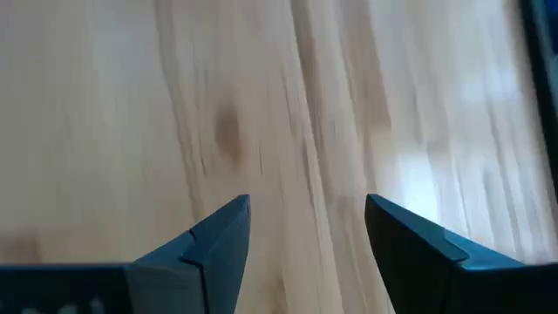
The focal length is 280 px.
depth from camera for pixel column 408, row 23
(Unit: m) Close to 0.286 meters.
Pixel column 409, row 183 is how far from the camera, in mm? It's about 256 millimeters away.
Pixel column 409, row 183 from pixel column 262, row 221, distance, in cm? Approximately 14.8 centimeters.
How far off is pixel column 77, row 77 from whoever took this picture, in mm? Roughly 142 millimeters.
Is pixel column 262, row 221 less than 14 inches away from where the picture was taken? yes
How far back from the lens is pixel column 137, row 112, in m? That's 0.154 meters.
